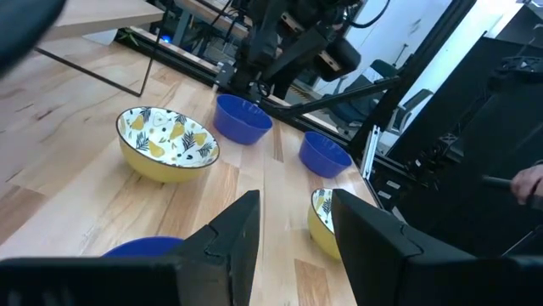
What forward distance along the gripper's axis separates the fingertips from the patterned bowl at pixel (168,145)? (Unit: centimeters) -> 26.0
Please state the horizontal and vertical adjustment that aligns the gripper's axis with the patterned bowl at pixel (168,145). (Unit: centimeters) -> left: 15.4 / down: 5.9
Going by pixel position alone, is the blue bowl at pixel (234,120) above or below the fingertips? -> above
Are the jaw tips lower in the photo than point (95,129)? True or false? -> true
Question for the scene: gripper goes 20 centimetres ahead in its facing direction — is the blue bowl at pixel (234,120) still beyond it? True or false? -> true
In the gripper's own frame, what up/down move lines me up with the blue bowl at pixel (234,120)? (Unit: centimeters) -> down: 5.2
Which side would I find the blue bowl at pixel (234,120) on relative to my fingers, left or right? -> left
